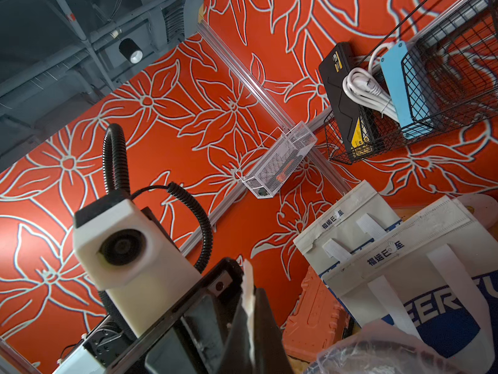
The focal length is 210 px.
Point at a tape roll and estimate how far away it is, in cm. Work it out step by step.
Location: (482, 205)
Opposite edges: (470, 194), (497, 221)
Apparent span = √((497 − 470)² + (221 − 194)²) = 38 px
Physical span ≈ 8.6 cm
Distance from the camera = focal length × physical span ÷ apparent span = 210 × 8.6 ÷ 38 = 47.5 cm
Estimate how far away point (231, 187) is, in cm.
76.8
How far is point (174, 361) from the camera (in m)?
0.11
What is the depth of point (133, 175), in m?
0.68
